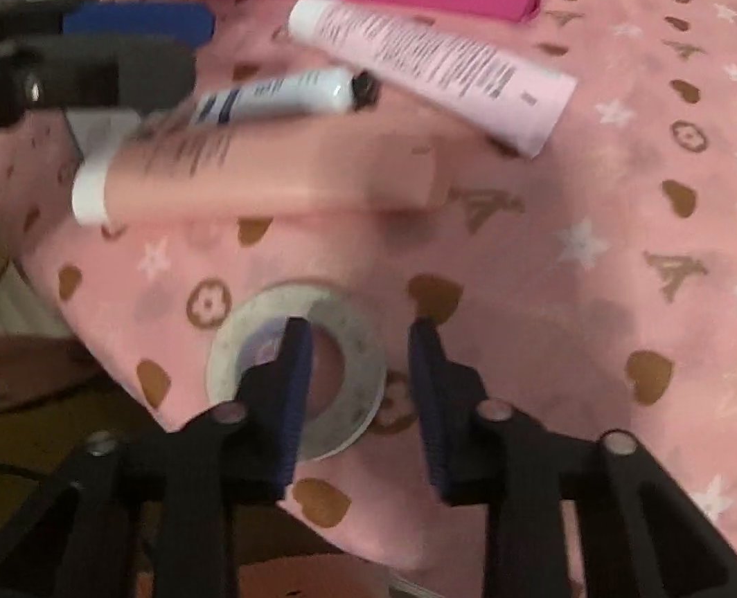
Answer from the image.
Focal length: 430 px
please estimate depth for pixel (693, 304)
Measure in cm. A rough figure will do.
Somewhere near 12 cm.
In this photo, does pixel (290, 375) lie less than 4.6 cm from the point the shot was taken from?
no
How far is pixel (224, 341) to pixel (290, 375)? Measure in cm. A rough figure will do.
The distance is about 6 cm.
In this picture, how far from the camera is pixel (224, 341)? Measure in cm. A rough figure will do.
Around 14 cm.
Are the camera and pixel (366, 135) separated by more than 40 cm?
no
